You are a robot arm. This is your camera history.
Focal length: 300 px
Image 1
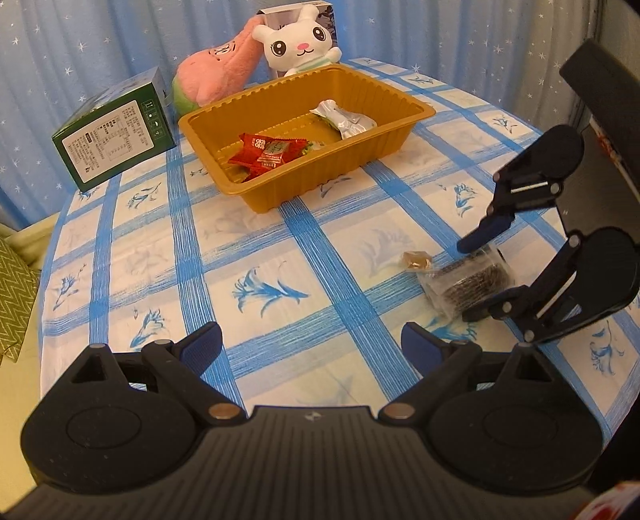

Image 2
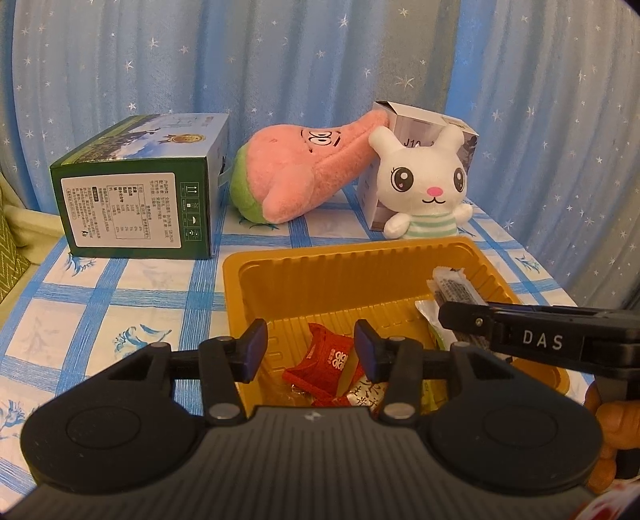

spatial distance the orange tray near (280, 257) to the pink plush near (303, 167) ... 16 cm
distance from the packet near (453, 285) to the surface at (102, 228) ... 36 cm
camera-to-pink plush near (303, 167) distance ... 36 cm
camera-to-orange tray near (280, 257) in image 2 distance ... 25 cm
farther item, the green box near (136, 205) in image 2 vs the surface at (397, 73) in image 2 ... the surface at (397, 73) in image 2
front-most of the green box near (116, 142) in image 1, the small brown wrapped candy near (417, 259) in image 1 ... the small brown wrapped candy
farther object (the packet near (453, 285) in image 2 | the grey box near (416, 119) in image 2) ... the grey box
